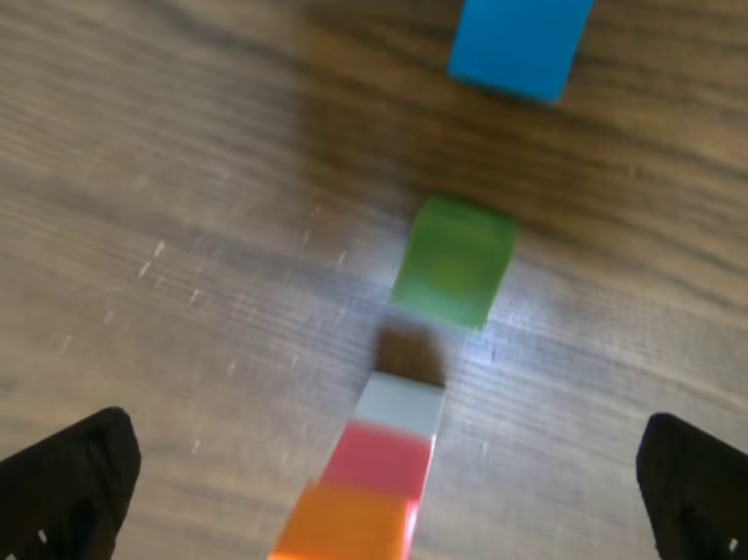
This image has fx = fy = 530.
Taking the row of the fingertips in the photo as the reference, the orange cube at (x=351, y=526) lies below it.
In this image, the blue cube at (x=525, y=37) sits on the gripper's right.
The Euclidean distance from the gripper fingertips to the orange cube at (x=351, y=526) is 3 cm.
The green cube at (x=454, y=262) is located 5 cm from the end effector's fingertips.
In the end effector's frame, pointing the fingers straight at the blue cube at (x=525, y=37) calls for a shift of 3 cm to the right and 7 cm up.
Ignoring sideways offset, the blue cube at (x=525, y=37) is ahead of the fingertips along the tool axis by 5 cm.
